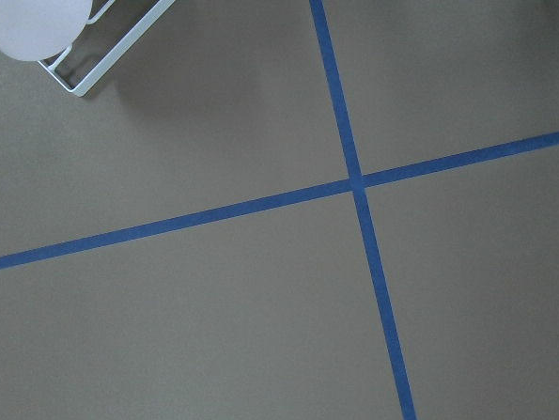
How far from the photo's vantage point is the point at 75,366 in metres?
0.356

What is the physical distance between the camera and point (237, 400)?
346 millimetres

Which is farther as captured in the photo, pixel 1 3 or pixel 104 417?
pixel 104 417

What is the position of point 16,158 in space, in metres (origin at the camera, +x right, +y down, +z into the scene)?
(-0.218, -0.043, 0.362)

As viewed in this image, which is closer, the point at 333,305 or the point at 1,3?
the point at 1,3

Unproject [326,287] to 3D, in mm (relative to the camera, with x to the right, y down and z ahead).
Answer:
(37, 60, 342)

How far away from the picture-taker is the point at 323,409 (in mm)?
341

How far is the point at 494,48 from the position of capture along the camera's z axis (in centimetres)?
33.6

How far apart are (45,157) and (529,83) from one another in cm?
38.8

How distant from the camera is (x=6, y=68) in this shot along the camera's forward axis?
364 mm

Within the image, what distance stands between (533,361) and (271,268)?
0.211m

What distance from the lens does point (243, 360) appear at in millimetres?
346

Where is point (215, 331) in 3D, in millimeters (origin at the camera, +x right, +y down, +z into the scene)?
(-51, 97, 348)

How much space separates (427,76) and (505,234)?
0.444 feet

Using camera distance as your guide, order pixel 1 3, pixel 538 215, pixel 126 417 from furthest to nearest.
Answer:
pixel 126 417 → pixel 538 215 → pixel 1 3

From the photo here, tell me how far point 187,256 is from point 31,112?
17.7 centimetres

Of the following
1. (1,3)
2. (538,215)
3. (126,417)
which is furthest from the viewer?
(126,417)

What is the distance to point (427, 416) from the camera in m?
0.335

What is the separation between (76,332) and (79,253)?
0.212ft

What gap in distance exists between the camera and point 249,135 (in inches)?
13.71

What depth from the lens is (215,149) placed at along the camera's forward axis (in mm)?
350

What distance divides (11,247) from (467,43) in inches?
15.77

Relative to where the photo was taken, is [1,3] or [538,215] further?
[538,215]
